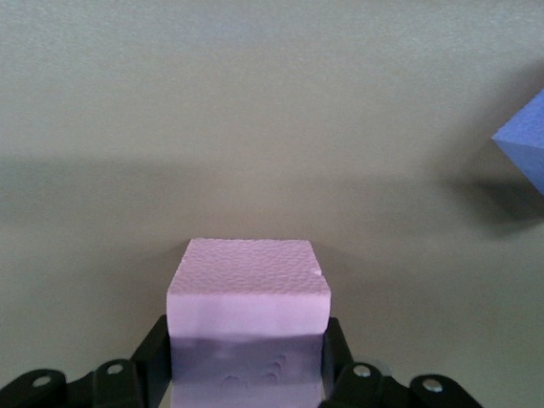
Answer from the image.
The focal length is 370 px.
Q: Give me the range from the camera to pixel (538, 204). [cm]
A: Approx. 19.0 cm
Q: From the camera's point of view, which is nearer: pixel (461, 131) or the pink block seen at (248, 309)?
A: The pink block seen at (248, 309)
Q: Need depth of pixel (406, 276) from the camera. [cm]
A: Approx. 19.5 cm
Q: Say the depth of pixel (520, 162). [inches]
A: Approx. 6.9 in
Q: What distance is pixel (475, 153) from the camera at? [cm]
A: Approx. 18.0 cm
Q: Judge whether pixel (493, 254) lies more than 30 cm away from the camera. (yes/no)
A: No
